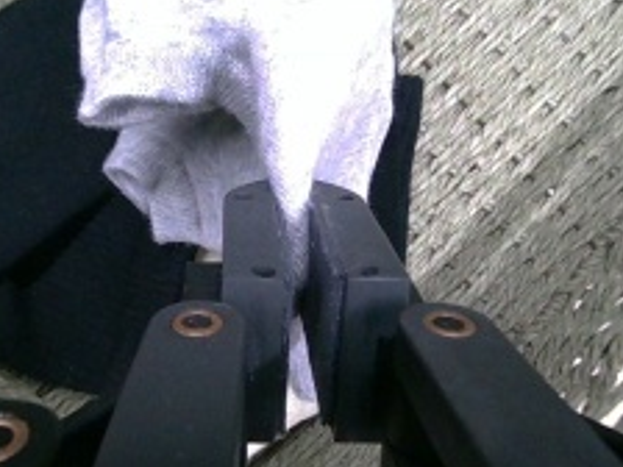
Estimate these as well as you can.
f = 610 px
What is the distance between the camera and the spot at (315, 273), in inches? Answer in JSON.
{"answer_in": 3.8}
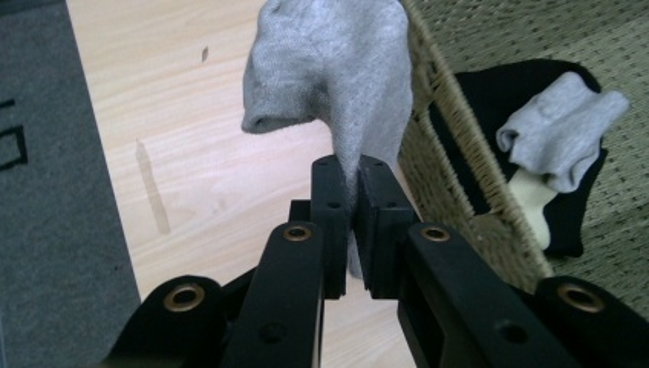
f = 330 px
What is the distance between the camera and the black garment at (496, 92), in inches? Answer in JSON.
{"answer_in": 11.9}
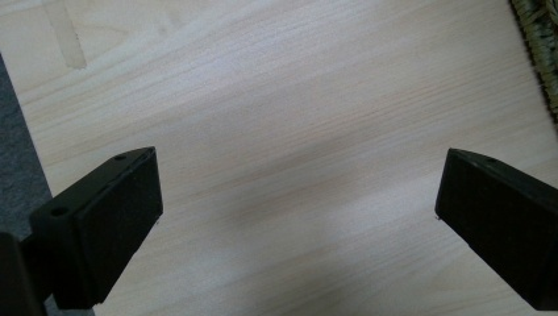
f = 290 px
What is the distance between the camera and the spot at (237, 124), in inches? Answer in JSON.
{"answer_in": 5.5}
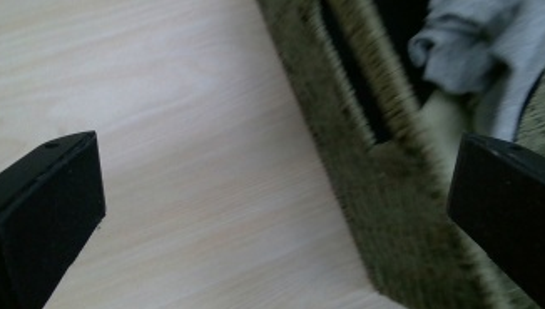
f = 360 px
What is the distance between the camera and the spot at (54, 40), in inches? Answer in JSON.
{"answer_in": 9.5}
